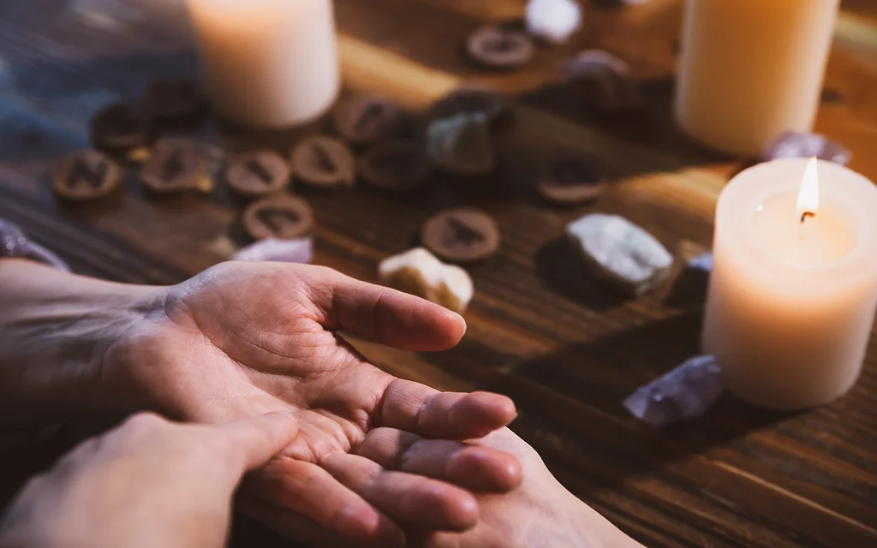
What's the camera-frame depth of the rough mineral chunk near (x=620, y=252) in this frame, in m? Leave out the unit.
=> 0.679
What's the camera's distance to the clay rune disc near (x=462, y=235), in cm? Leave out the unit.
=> 70.5
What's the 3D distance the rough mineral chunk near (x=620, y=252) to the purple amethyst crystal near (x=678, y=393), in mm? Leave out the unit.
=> 86
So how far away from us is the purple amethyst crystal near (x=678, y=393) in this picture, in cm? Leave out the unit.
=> 62.3
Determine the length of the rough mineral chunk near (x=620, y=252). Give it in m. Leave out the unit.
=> 0.052
